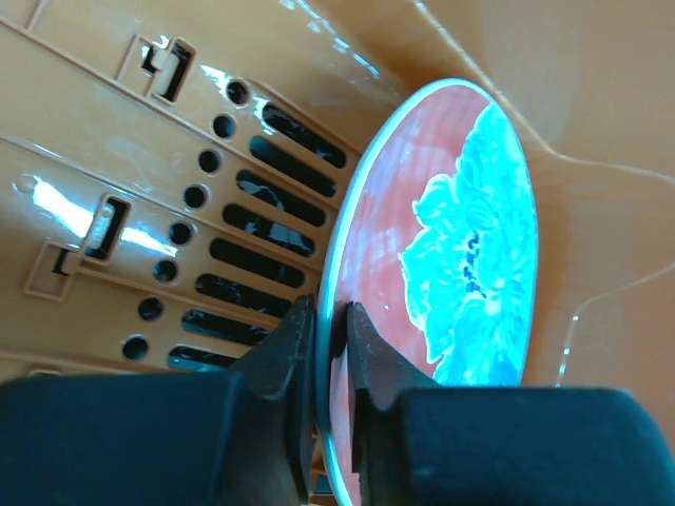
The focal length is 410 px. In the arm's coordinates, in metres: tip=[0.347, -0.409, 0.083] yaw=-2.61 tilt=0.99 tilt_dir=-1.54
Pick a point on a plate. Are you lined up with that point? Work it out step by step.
Plate: at (464, 232)
Going straight down, the gripper lands at: (269, 293)
Offset right in the image ≈ 0.111 m
Offset up in the image ≈ 0.030 m
Image right, in the arm's axes = (cos(yaw), sin(yaw)) = (cos(-2.61), sin(-2.61)) = (-0.862, -0.507)
Image up, in the arm's axes = (-sin(yaw), cos(yaw)) = (0.507, -0.862)
Move = offset right × image right + offset up × image up = 0.111 × (-0.862, -0.507) + 0.030 × (0.507, -0.862) = (-0.080, -0.082) m
Goal = tip + move = (0.347, -0.409) + (-0.080, -0.082) = (0.267, -0.491) m
Length of the move = √((-0.080)² + (-0.082)²) = 0.115 m
Lined up (within 0.02 m)? 0.115 ≥ 0.02, so no
